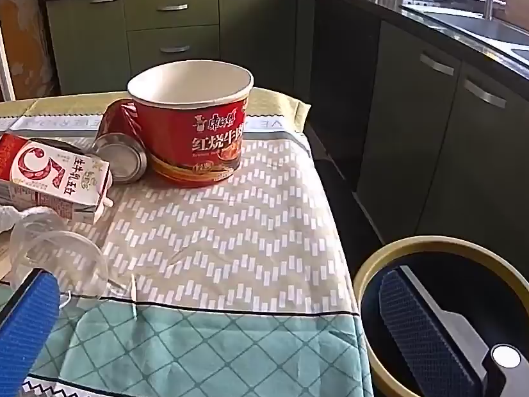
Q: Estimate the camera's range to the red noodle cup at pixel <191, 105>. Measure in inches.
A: Close to 14.0 in.
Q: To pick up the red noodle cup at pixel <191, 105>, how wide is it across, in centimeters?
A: I'd say 10.7 cm.
